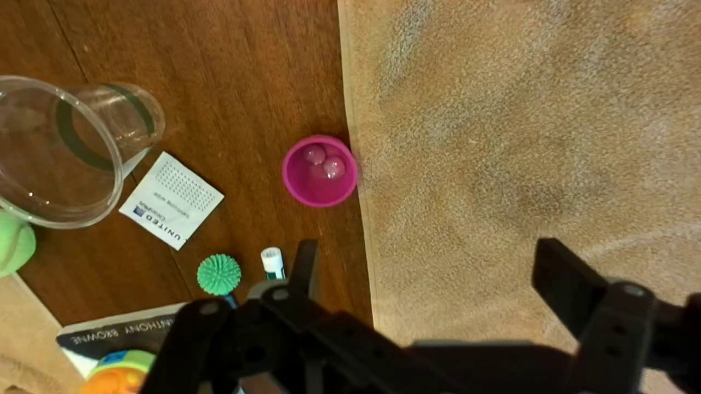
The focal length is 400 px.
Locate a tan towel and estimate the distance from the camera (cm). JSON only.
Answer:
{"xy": [520, 137], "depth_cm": 33.4}

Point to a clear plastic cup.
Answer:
(82, 143)

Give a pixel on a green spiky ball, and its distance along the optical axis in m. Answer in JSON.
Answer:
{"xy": [219, 275], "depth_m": 0.378}

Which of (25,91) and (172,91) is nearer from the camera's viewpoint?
(25,91)

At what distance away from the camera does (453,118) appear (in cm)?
32.7

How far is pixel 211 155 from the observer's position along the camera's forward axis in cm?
35.2

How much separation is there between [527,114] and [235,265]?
0.958 ft

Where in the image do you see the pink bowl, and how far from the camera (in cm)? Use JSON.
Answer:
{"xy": [323, 191], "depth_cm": 35.1}

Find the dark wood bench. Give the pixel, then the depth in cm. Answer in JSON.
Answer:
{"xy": [241, 82], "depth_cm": 32.3}

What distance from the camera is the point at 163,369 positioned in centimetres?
8.6

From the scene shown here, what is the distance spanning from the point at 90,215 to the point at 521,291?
379 millimetres

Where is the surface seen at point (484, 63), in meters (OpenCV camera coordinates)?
(0.100, -0.105, 0.307)

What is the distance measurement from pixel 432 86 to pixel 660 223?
25.3cm

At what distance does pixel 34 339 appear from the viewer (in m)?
0.444

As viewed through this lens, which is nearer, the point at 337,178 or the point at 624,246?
the point at 337,178

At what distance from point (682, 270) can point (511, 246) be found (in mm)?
174

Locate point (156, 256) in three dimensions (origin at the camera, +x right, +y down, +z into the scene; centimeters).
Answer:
(-19.6, 5.7, 40.2)

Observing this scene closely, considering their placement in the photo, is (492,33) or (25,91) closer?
(25,91)

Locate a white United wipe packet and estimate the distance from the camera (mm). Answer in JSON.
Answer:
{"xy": [171, 201], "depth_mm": 369}

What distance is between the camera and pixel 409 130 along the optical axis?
0.331m

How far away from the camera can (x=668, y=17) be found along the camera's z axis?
0.293 meters

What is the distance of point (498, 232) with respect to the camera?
377 mm

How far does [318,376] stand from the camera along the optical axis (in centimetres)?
9.7
